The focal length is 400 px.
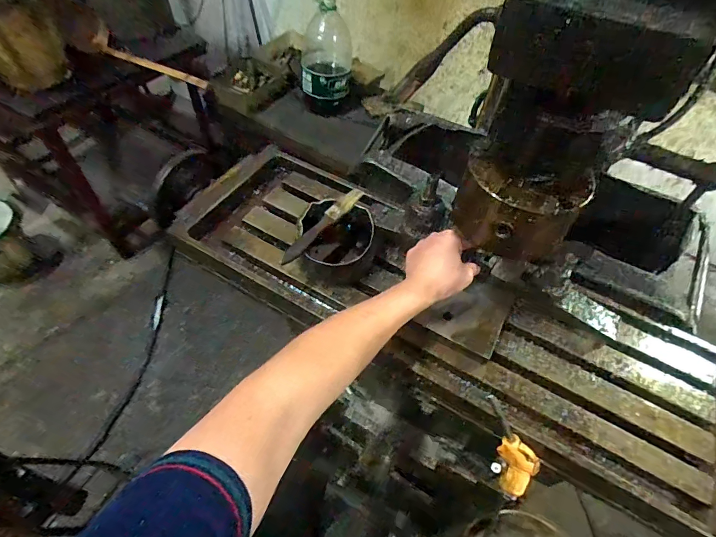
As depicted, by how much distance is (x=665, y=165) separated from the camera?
32.7 centimetres

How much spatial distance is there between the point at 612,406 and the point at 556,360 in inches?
2.90

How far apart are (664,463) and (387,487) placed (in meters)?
0.346

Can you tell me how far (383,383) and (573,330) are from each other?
274 mm

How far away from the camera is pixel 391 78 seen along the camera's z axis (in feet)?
5.435

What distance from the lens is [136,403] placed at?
1.527 ft

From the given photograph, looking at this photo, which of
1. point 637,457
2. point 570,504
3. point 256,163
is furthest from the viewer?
point 570,504

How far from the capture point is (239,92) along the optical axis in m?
1.525

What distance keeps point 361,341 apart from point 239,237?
0.281m

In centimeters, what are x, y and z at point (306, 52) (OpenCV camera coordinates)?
(-17.8, -74.3, 138.1)

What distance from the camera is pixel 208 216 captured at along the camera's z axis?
61.8cm

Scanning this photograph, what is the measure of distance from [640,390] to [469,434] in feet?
0.757

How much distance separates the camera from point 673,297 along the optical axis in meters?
0.545

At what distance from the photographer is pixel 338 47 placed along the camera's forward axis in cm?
141.7

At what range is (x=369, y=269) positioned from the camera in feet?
1.857

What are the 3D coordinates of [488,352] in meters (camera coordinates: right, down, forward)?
(0.154, 0.099, 0.474)

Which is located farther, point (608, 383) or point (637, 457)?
point (608, 383)

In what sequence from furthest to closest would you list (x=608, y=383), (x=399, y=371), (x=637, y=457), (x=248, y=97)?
(x=248, y=97) > (x=399, y=371) > (x=608, y=383) > (x=637, y=457)

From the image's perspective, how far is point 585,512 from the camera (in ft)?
3.758

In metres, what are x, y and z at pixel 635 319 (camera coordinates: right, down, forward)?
(0.373, 0.068, 0.539)

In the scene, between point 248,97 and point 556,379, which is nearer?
point 556,379

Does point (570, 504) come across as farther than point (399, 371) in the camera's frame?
Yes

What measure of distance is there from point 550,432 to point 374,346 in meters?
0.245
